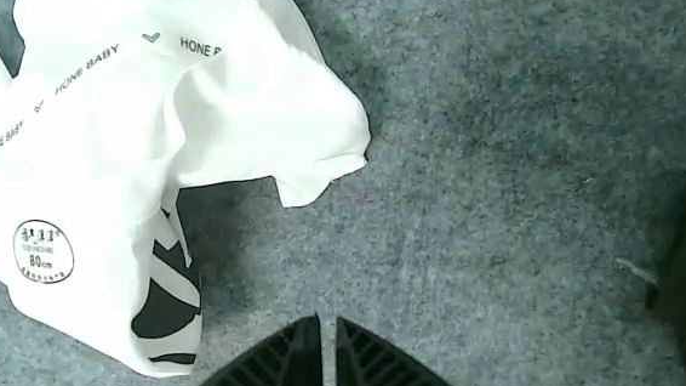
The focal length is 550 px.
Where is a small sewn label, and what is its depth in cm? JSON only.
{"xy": [43, 247], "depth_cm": 18.2}
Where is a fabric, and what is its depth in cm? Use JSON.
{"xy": [175, 73], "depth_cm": 18.1}
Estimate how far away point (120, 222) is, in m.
0.178
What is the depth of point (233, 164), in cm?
20.2
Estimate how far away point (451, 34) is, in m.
0.229
